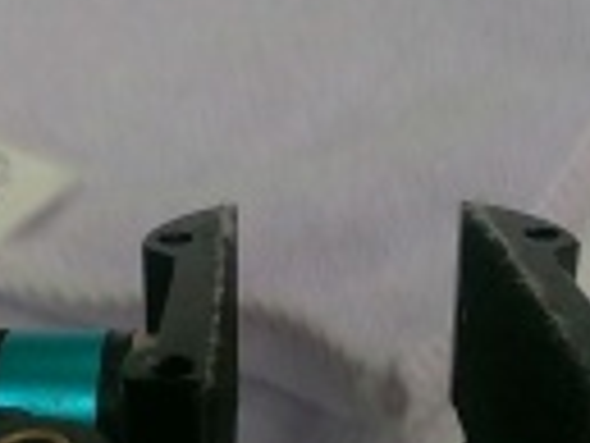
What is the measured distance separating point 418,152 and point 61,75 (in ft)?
0.19

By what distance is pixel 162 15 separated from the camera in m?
0.17

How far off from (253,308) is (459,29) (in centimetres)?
6.5

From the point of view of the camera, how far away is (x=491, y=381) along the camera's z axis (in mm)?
92

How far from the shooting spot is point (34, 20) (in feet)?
0.55

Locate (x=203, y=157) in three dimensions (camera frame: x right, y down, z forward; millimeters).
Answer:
(-14, -10, 151)

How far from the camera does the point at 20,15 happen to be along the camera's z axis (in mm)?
169

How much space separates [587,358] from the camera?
2.89 inches

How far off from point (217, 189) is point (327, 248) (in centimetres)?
1.9

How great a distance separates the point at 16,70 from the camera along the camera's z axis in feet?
0.53

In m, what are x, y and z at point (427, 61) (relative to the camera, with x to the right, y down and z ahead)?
(0.021, -0.026, 0.163)

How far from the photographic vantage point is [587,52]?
6.45 inches

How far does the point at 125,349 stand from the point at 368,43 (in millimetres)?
96

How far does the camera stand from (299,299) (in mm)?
133

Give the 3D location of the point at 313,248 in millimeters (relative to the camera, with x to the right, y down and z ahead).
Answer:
(2, 4, 141)

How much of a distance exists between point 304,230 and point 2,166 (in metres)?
0.05

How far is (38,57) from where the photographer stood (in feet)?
0.54
